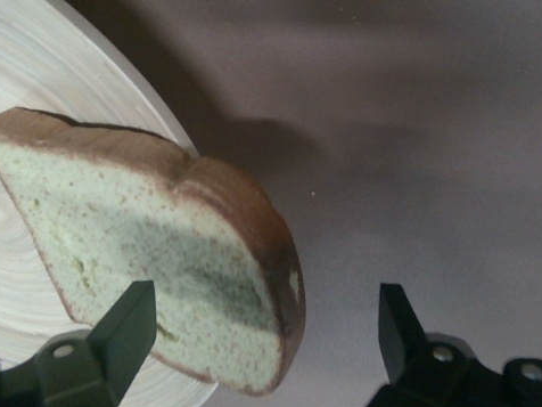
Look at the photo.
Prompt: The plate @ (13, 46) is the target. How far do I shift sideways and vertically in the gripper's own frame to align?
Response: 4.1 in to the left / 3.7 in up

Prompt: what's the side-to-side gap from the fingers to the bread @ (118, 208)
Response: 2.2 in to the left

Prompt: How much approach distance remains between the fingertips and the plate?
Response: about 1.0 in

